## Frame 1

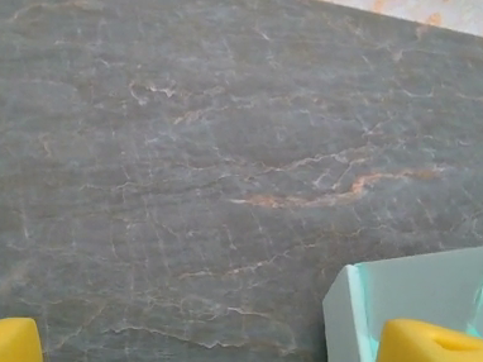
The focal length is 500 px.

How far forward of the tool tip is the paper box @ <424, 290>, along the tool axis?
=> Roughly 8.2 cm
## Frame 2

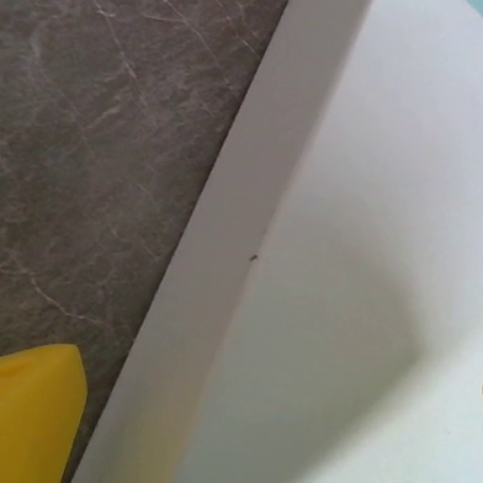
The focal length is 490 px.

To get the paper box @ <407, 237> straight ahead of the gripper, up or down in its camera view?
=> Up
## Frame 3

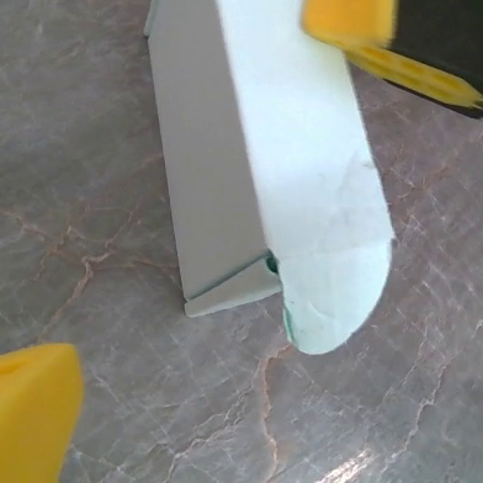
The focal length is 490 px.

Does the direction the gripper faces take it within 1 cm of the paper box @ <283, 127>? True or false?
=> False
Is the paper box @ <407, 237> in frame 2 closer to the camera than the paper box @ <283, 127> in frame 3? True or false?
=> True
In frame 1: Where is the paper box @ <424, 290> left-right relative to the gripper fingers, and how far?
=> Right: 8.3 cm
